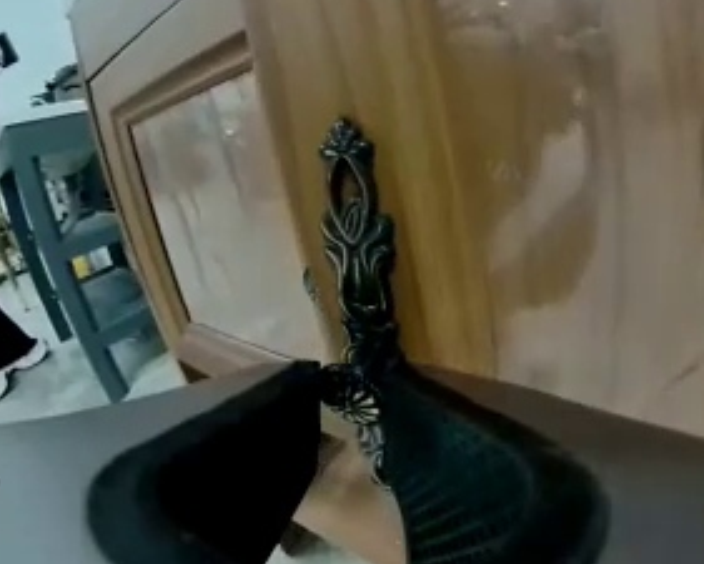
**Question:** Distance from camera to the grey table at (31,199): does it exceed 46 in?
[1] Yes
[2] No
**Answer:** 2

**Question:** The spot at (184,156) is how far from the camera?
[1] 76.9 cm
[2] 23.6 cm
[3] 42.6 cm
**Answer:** 2

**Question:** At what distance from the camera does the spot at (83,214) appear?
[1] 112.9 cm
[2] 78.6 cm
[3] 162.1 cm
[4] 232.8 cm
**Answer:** 1

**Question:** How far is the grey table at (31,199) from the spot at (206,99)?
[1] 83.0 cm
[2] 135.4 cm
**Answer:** 1

